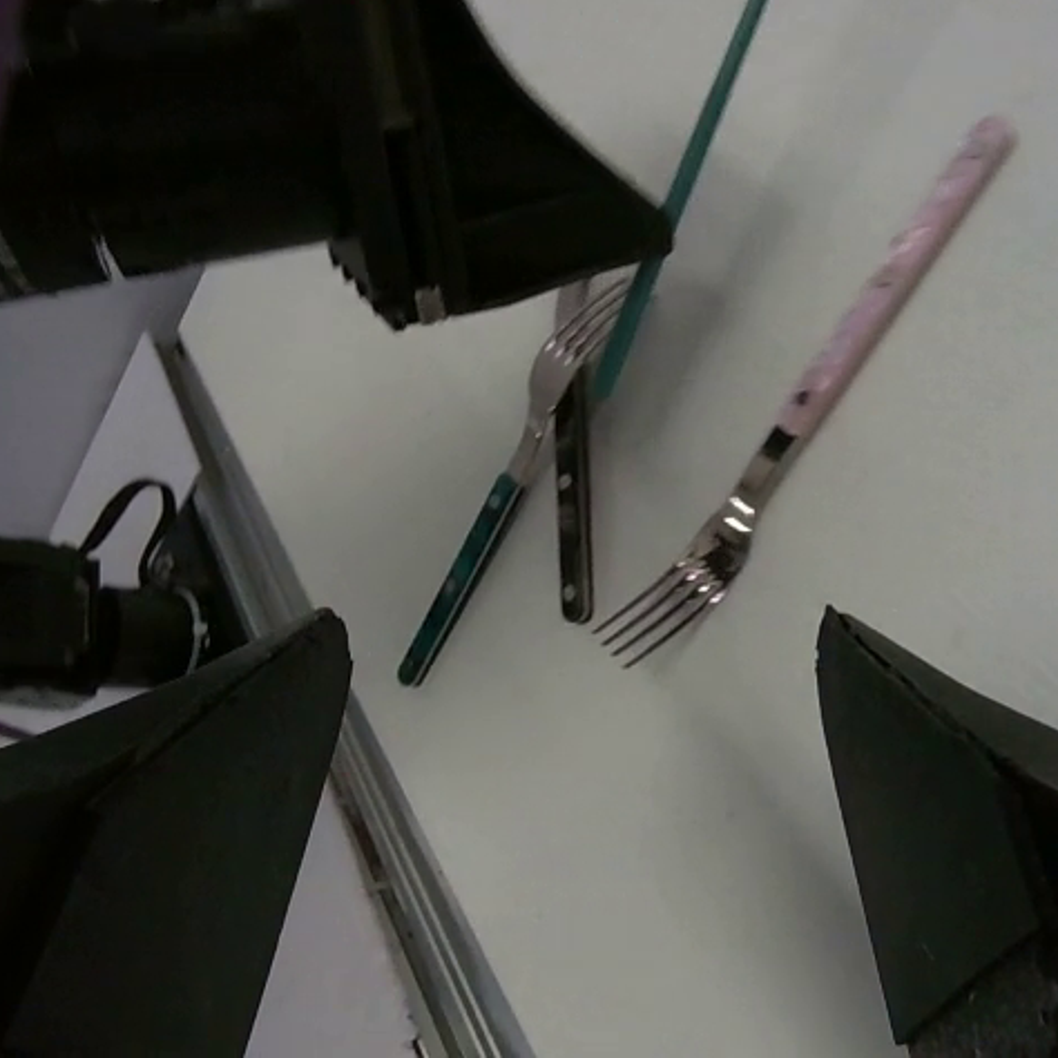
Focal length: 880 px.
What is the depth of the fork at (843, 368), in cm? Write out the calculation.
Physical span ≈ 21.8 cm
Opposite edges: (628, 656), (1015, 140)
Span in the image = √((1015 - 628)² + (656 - 140)²) = 645 px
Distance from the camera = focal length × physical span / span in the image = 880 × 21.8 / 645 = 29.7 cm
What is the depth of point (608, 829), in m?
0.330
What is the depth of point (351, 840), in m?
0.429
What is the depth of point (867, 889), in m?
0.121
